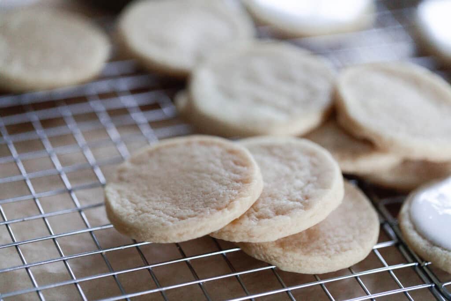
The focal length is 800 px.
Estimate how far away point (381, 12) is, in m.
0.497
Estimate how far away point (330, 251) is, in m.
0.311
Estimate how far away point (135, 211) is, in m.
0.307
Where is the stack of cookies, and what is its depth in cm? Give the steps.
Pixel: (247, 201)
Endpoints: (112, 180), (378, 221)
Apparent size = √((378 − 112)² + (221 − 180)²) = 269 px
Physical size ≈ 10.6 cm
Distance = focal length × physical size ÷ apparent size = 800 × 10.6 ÷ 269 = 31.5 cm
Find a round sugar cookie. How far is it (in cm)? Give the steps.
Pixel: (182, 189)
Endpoints: (106, 208), (259, 169)
Apparent size = √((259 − 106)² + (208 − 169)²) = 158 px
Physical size ≈ 6.2 cm
Distance = focal length × physical size ÷ apparent size = 800 × 6.2 ÷ 158 = 31.4 cm
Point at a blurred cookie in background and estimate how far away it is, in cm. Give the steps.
Pixel: (261, 91)
Endpoints: (179, 106), (333, 84)
Apparent size = √((333 − 179)² + (106 − 84)²) = 156 px
Physical size ≈ 7.6 cm
Distance = focal length × physical size ÷ apparent size = 800 × 7.6 ÷ 156 = 39.0 cm
